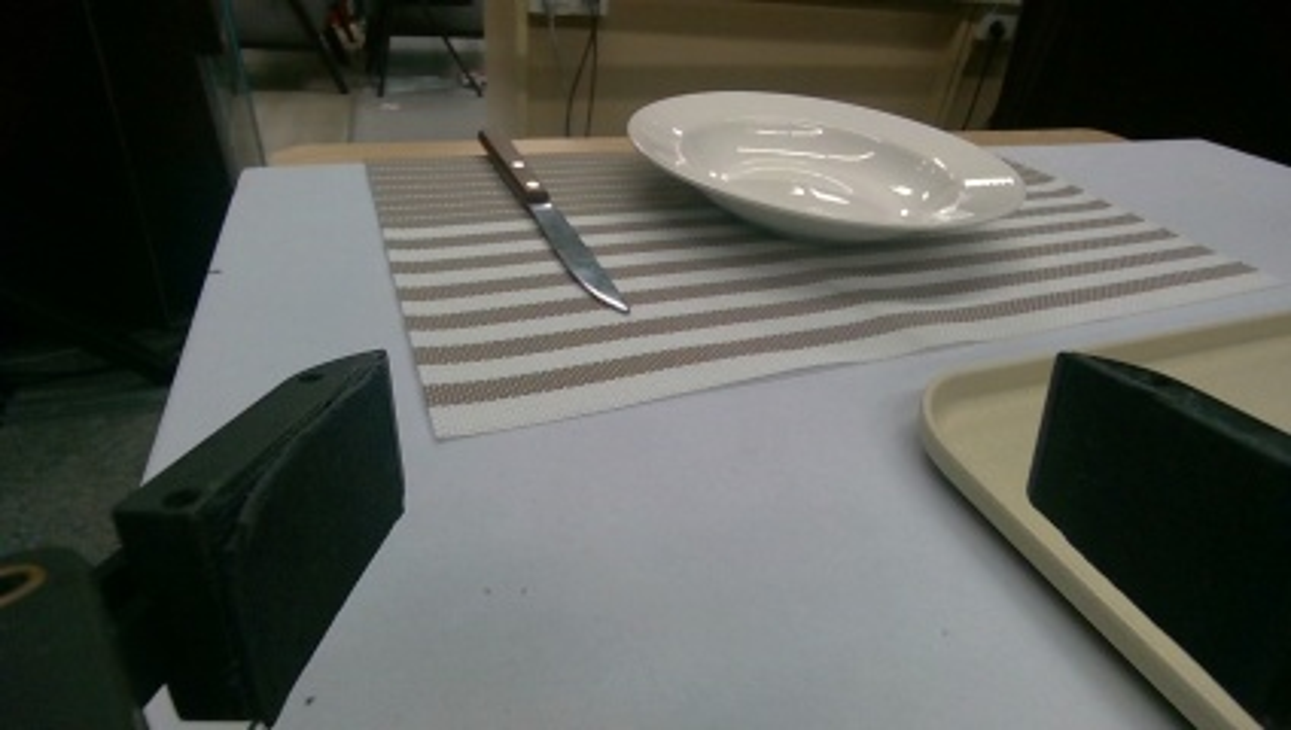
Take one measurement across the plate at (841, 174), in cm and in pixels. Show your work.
Real size ≈ 19.5 cm
Opposite edges: (632, 138), (1020, 203)
Size in pixels = sqrt((1020 - 632)^2 + (203 - 138)^2) = 393 px
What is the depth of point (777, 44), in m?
1.638
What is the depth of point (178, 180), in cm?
116.7
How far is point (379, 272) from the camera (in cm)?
27.5
